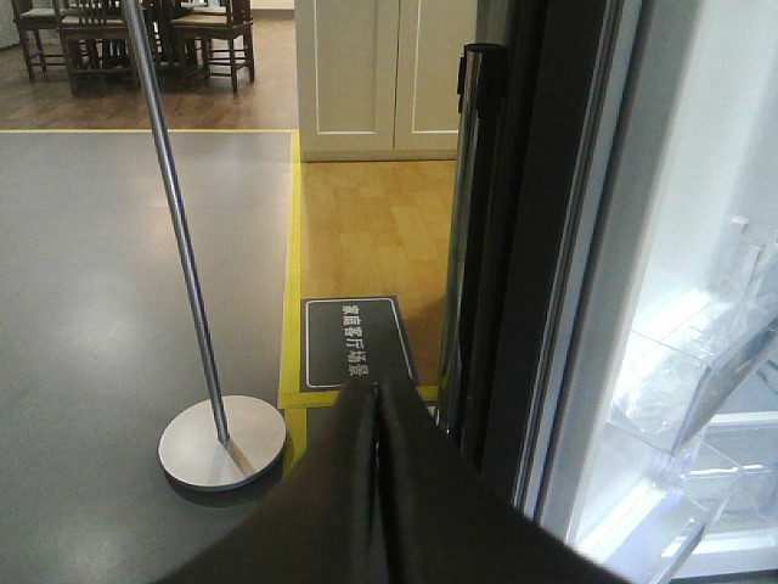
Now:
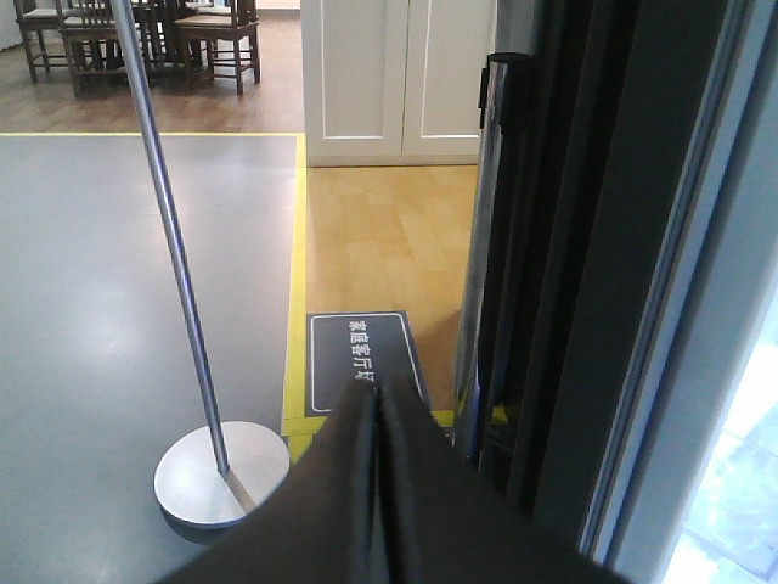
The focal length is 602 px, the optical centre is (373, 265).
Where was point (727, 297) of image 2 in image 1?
[625, 218]
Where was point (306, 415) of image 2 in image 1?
[301, 390]
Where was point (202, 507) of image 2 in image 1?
[204, 472]
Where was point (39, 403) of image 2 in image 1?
[47, 381]
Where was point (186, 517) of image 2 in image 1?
[189, 481]
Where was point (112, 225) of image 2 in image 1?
[112, 218]
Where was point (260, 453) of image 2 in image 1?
[259, 424]
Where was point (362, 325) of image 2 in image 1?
[355, 309]
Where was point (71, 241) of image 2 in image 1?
[72, 233]
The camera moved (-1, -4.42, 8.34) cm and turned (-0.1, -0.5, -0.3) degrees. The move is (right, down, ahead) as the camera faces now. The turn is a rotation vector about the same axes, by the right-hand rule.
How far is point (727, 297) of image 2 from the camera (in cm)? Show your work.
Same point in image 1: (625, 218)
Lens distortion: small
Corrected for the turn = (625, 218) rotated by (0.1, 0.5, 0.3) degrees = (631, 218)
Parallax in x = 631 - 727 = -96 px
Pixels from centre = 631 - 373 = 258 px
Depth = (focal length × move right - pixels from centre × move ahead) / parallax = (602 × (-1) - 258 × 8.34) / (-96) = (-602 - 2151.72) / (-96) = -2753.72 / (-96) = 28.7 cm
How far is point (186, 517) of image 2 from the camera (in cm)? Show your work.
Same point in image 1: (189, 481)
Lens distortion: small
Corrected for the turn = (189, 481) rotated by (0.1, 0.5, 0.3) degrees = (194, 478)
Parallax in y = 478 - 517 = -39 px
Pixels from centre = 478 - 265 = 213 px
Depth = (focal length × move down - pixels from centre × move ahead) / parallax = (602 × (-4.42) - 213 × 8.34) / (-39) = (-2660.84 - 1776.42) / (-39) = -4437.26 / (-39) = 113.8 cm
